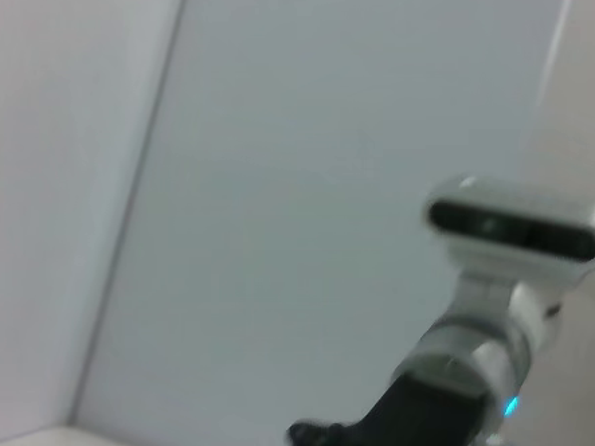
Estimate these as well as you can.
Estimate how far from the lens the surface at (x=191, y=426) is. The range from the camera to the surface at (x=191, y=426) is 86.8 centimeters.
What's the camera depth reading for the surface at (x=175, y=54)? The camera sees the surface at (x=175, y=54) at a depth of 90.9 centimeters.
Measure how far the surface at (x=81, y=386) and the surface at (x=175, y=54) are from each other. A string stretched from the surface at (x=81, y=386) to the surface at (x=175, y=54) would measure 38.0 centimeters.
